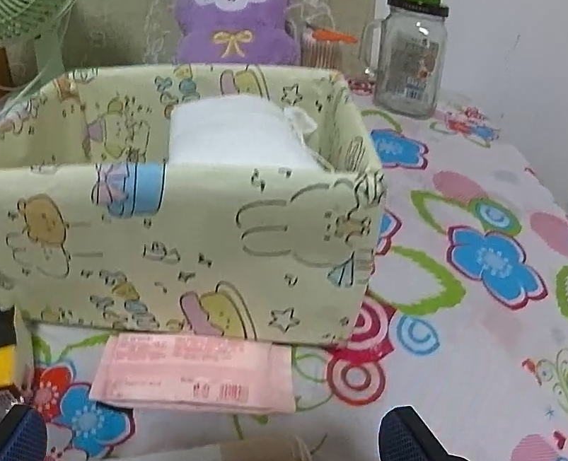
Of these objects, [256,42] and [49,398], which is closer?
[49,398]

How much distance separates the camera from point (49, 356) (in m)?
0.194

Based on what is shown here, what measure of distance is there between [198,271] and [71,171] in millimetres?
67

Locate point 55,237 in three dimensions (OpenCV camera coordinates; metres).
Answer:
(-0.094, 0.001, 0.163)

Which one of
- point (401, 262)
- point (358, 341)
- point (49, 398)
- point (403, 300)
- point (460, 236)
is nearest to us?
point (49, 398)

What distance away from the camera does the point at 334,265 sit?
0.179m

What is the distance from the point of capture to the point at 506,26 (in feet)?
1.786

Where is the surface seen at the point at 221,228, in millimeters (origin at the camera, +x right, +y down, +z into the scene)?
(-24, -1, 165)

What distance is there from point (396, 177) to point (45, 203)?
0.953 feet

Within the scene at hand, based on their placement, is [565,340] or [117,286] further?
[565,340]

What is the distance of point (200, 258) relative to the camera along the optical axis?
0.572 feet

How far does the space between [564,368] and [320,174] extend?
0.192 meters

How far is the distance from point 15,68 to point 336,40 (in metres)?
0.505

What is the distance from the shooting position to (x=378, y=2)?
54.5 cm

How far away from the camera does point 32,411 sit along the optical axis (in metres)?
0.088

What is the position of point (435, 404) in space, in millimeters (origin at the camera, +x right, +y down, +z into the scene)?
(77, 81, 192)

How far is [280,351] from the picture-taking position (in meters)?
0.207

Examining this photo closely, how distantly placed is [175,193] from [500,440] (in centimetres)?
18.6

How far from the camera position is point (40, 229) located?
0.160m

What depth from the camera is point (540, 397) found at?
196 mm

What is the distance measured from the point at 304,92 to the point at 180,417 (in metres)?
0.214

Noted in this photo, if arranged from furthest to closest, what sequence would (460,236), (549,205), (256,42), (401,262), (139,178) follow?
(256,42) > (549,205) > (460,236) > (401,262) > (139,178)

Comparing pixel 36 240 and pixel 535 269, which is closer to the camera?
pixel 36 240
